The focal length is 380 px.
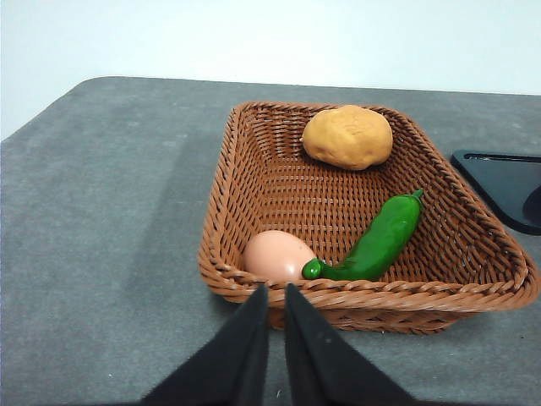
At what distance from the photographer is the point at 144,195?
374 mm

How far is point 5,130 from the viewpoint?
0.714m

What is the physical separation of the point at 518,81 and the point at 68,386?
0.856 meters

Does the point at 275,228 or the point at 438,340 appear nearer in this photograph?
the point at 438,340

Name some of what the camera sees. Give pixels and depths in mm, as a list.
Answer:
- brown woven basket (254, 169): 384 mm
- orange-yellow fruit (347, 136): 375 mm
- pinkish-tan egg (279, 256): 240 mm
- green pepper (378, 239): 279 mm

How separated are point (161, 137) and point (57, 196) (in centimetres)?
16.0

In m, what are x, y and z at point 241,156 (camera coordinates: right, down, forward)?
(-0.032, -0.043, 0.345)

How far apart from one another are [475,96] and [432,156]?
474 mm

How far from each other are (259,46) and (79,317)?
56.7 cm

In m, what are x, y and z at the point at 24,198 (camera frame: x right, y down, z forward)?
(-0.235, -0.005, 0.358)

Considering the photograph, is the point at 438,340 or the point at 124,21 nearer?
the point at 438,340

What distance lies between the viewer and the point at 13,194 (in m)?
0.363

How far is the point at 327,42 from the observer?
2.250 ft

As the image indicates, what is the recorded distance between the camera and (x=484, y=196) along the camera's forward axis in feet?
1.332

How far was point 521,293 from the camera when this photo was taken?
206mm

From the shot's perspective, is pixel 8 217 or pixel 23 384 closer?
pixel 23 384

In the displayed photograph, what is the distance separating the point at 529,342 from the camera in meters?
0.256

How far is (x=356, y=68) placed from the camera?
71.4 centimetres
